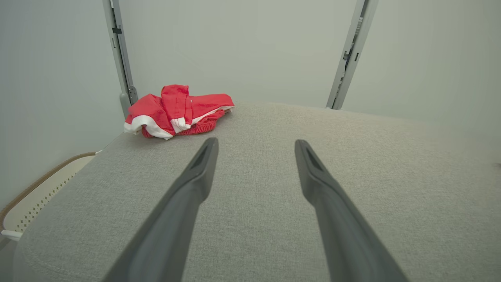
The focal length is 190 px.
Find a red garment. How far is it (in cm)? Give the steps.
Position in the image: (174, 114)
Edges: (125, 120), (231, 100)
Size in the image = √((231 - 125)² + (120 - 100)²) = 108 px
True size ≈ 20.9 cm
Distance = focal length · true size / size in the image = 190 · 20.9 / 108 = 36.8 cm
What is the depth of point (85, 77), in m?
0.635
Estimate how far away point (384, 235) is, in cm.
23.5
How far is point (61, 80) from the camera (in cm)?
54.7
